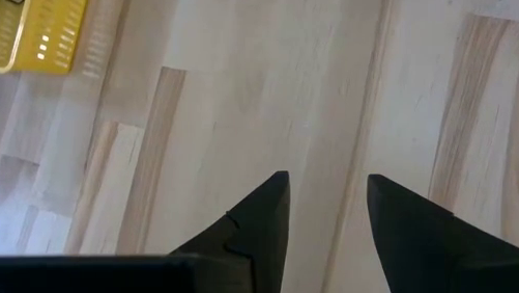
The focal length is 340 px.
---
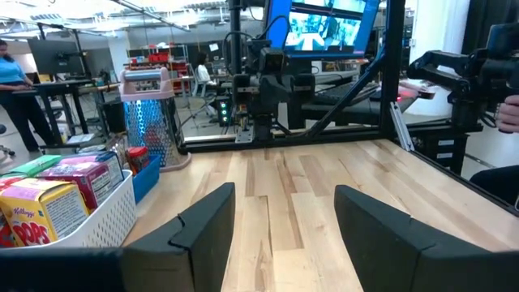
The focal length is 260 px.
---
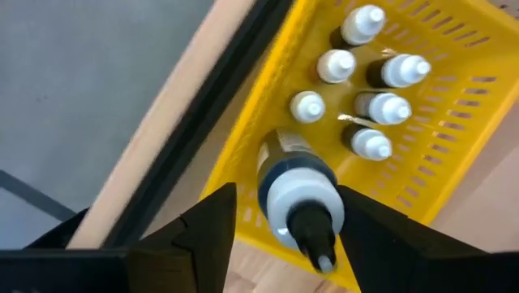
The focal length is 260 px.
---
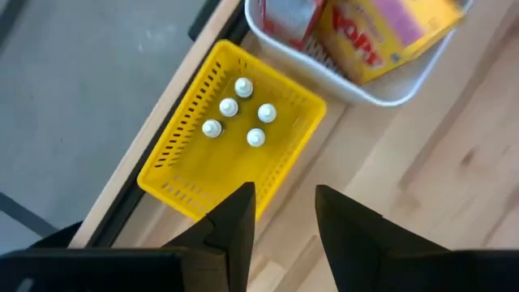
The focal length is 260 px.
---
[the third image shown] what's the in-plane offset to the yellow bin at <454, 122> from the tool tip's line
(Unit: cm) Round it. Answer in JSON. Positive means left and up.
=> {"left_cm": -10, "up_cm": 2}
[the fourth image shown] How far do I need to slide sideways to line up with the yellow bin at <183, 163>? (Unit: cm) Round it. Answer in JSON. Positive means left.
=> {"left_cm": 10}
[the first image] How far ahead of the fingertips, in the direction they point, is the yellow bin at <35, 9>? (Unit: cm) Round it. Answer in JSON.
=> {"value_cm": 15}
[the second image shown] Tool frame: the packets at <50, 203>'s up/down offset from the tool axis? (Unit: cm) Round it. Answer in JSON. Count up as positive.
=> {"up_cm": -9}
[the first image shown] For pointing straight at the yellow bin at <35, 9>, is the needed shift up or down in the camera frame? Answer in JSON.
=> {"value": "up"}
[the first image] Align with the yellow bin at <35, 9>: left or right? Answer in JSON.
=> {"value": "left"}
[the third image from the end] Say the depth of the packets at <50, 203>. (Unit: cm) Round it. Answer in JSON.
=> {"value_cm": 28}
